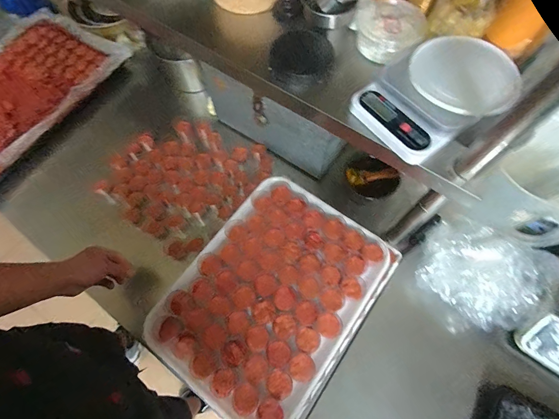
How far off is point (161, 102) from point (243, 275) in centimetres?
75.2

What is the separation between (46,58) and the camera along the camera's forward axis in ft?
3.099

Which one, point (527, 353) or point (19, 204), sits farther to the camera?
point (19, 204)

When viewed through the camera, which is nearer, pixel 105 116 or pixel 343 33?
pixel 343 33

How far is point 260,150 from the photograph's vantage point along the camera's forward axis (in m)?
0.817

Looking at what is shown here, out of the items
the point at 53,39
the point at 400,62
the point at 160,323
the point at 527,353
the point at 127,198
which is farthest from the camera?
the point at 53,39

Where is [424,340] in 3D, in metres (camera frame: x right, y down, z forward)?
(0.326, 0.296, 0.684)

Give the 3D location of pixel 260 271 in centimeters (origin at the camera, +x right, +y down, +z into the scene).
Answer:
(-3.6, 12.2, 59.2)

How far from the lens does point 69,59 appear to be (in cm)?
94.4

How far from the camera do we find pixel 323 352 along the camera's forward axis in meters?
0.535

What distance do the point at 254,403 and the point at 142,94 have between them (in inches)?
37.88

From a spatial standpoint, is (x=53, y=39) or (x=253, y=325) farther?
(x=53, y=39)

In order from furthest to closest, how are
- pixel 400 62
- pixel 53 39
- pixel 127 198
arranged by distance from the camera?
1. pixel 53 39
2. pixel 127 198
3. pixel 400 62

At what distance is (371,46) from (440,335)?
617 millimetres

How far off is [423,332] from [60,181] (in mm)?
998

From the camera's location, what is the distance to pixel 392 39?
0.504m

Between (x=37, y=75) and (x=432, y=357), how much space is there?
1330 mm

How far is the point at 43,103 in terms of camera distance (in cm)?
91.0

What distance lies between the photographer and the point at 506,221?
0.590 m

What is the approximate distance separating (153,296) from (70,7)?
1014 millimetres

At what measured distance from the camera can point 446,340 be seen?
67.0 centimetres

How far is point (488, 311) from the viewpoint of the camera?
60.1 cm

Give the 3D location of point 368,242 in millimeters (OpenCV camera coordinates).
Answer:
(175, 65, 598)
